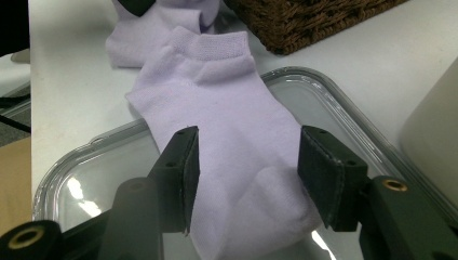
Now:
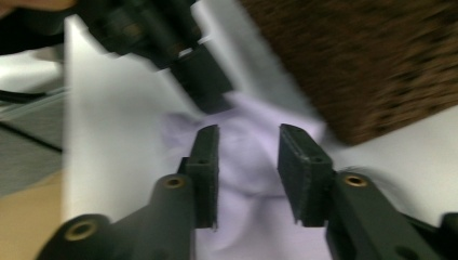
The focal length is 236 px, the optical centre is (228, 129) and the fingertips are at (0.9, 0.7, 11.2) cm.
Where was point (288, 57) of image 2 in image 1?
out of view
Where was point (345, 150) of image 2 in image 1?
[279, 59]
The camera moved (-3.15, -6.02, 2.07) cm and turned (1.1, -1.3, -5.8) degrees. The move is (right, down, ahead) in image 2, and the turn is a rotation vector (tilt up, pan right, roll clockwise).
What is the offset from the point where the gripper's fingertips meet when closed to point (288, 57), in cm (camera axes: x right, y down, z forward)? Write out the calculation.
Same point in image 1: out of view, so can't triangulate
Estimated depth: about 19.0 cm
Right of the camera = (x - centre x) * depth / focal length = (288 - 228) * 19.0 / 236 = 4.8 cm
Down from the camera = (y - centre y) * depth / focal length = (57 - 129) * 19.0 / 236 = -5.8 cm
Offset = (right, down, depth) - fingertips = (4.8, -5.8, 19.0) - (0.9, 0.7, 11.2) = (3.9, -6.5, 7.8) cm
If I closed now, would that point be between the fingertips? no
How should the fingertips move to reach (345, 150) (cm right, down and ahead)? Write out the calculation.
Same point in image 1: (279, 59)
Lens distortion: small
With the camera's turn undone = (279, 59) rotated by (-1.1, 1.3, 5.8) degrees = (291, 69)
Disparity in y = 69 - 150 = -81 px
Pixels from centre = 69 - 129 = -60 px
Depth = (focal length * move down - pixels from centre * move ahead) / disparity = (236 * (-6.02) - (-60) * 2.07) / (-81) = (-1420.72 - (-124.2)) / (-81) = -1296.52 / (-81) = 16.0 cm
Right of the camera = (x - centre x) * depth / focal length = (345 - 228) * 16.0 / 236 = 7.9 cm
Down from the camera = (y - centre y) * depth / focal length = (150 - 129) * 16.0 / 236 = 1.4 cm
Offset = (right, down, depth) - fingertips = (7.9, 1.4, 16.0) - (0.9, 0.7, 11.2) = (7.0, 0.7, 4.8) cm
If I closed now, would that point be between the fingertips? no
